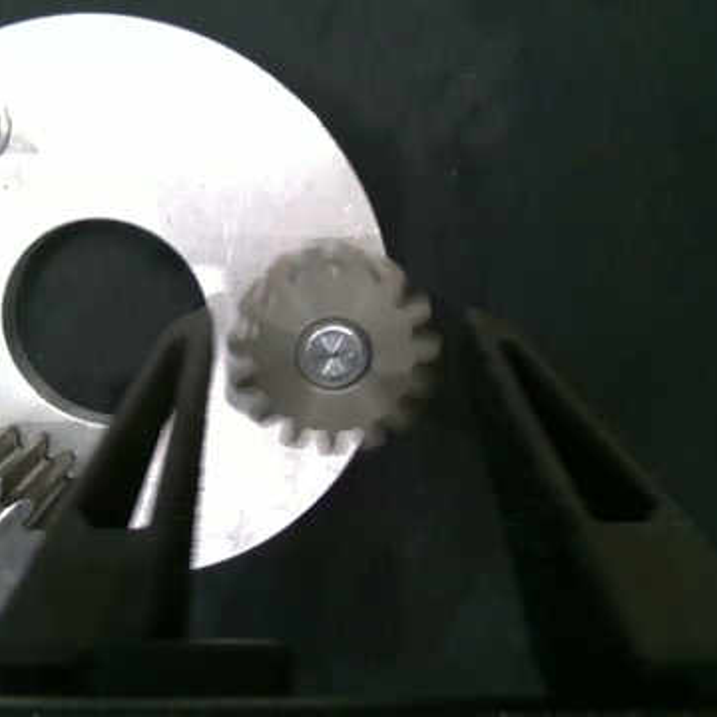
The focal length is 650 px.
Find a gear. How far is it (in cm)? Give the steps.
Location: (333, 341)
Edge pixels: (241, 322), (429, 372)
Apparent size = √((429 − 241)² + (372 − 322)²) = 195 px
Real size ≈ 3.7 cm
Depth = focal length × real size ÷ apparent size = 650 × 3.7 ÷ 195 = 12.3 cm
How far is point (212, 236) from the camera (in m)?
0.151
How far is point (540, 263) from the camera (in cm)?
15.3
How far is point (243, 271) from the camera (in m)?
0.153
